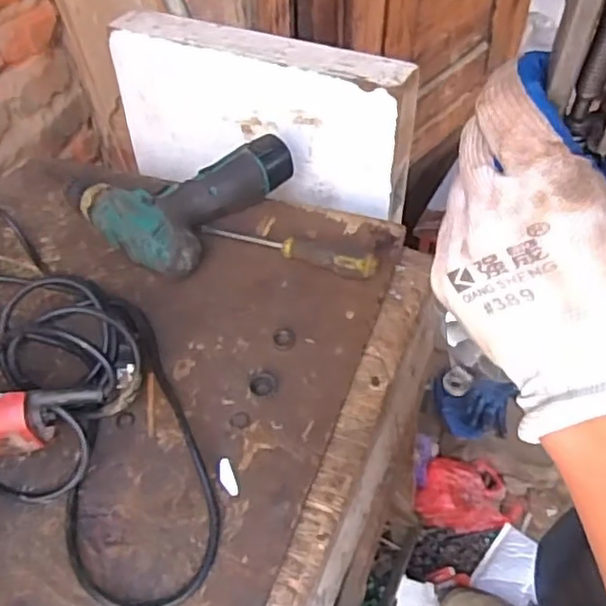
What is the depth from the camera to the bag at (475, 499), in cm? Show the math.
Edge pixels: (414, 505), (522, 505)
Physical span across the view ~ 22.0 cm
Span in the image = 522 - 414 = 108 px
Focal length ~ 650 px
Distance = focal length * physical span / span in the image = 650 * 22.0 / 108 = 132.4 cm
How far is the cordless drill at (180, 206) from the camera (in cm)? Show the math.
Edge pixels: (79, 212), (292, 157)
Physical span across the view ~ 23.3 cm
Span in the image = sqrt((292 - 79)**2 + (212 - 157)**2) = 220 px
Distance = focal length * physical span / span in the image = 650 * 23.3 / 220 = 68.8 cm
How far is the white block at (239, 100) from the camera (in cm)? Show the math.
Edge pixels: (116, 80), (413, 137)
Physical span across the view ~ 35.7 cm
Span in the image = sqrt((413 - 116)**2 + (137 - 80)**2) = 302 px
Distance = focal length * physical span / span in the image = 650 * 35.7 / 302 = 76.8 cm
